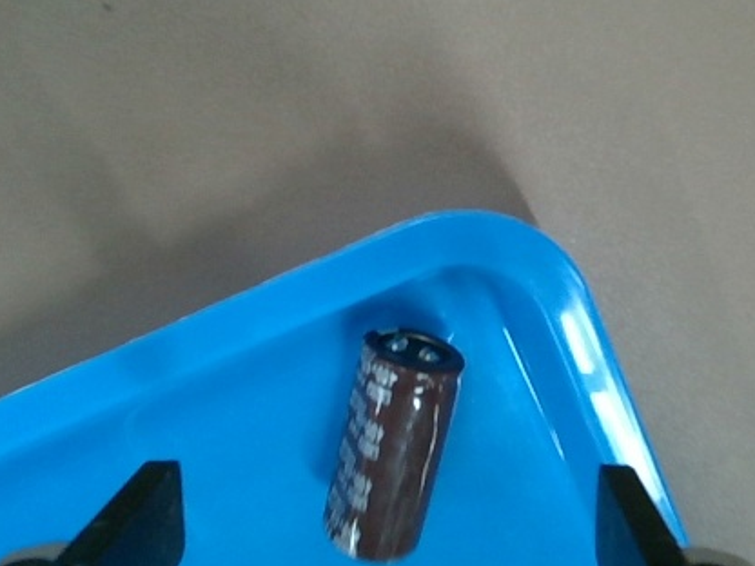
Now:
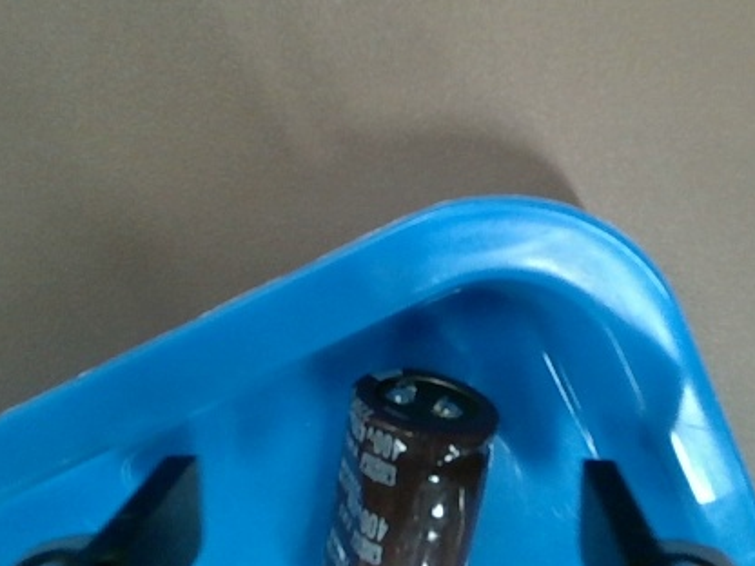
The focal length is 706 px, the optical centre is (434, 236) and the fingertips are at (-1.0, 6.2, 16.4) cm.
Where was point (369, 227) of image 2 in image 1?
[373, 229]
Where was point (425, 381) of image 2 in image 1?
[414, 337]
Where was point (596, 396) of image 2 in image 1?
[533, 349]
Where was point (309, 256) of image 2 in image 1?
[325, 249]
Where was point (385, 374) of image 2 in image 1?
[386, 330]
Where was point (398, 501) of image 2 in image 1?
[392, 416]
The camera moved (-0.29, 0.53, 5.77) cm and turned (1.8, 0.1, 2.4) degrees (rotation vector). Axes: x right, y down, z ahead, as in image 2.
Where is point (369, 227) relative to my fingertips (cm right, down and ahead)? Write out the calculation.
Match in image 1: (373, 229)
Lens distortion: small, but the shift is too small to rely on once the turn is undone
Depth ≈ 14.9 cm
Right of the camera = (x - centre x) × depth / focal length = (369 - 434) × 14.9 / 706 = -1.4 cm
Down from the camera = (y - centre y) × depth / focal length = (227 - 236) × 14.9 / 706 = -0.2 cm
From the fingertips = (right, down, depth) - fingertips = (-1.4, -0.2, 14.9) - (-1.0, 6.2, 16.4) = (-0.4, -6.4, -1.5) cm
Between the fingers? no
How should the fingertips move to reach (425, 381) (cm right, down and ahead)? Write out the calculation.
Match in image 1: (414, 337)
Lens distortion: small, but the shift is too small to rely on once the turn is undone
Depth ≈ 14.7 cm
Right of the camera = (x - centre x) × depth / focal length = (425 - 434) × 14.7 / 706 = -0.2 cm
Down from the camera = (y - centre y) × depth / focal length = (381 - 236) × 14.7 / 706 = 3.0 cm
From the fingertips = (right, down, depth) - fingertips = (-0.2, 3.0, 14.7) - (-1.0, 6.2, 16.4) = (0.8, -3.2, -1.7) cm
Between the fingers? no
